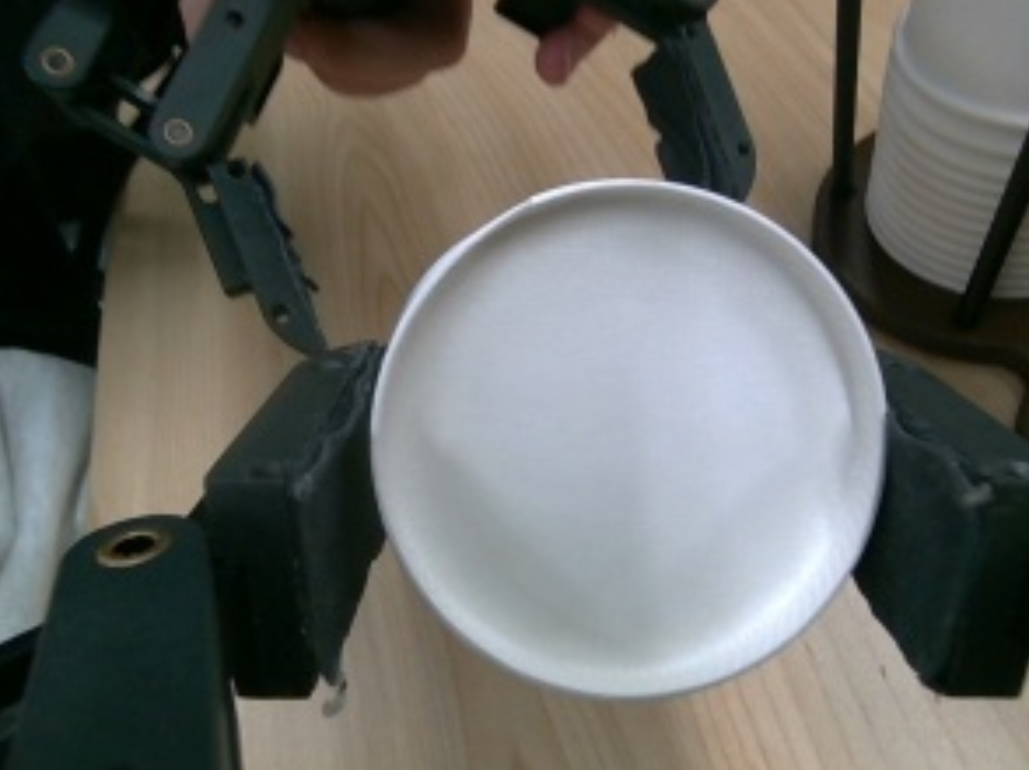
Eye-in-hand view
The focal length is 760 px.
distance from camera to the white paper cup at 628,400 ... 0.08 m.
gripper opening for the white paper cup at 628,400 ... 0.05 m.
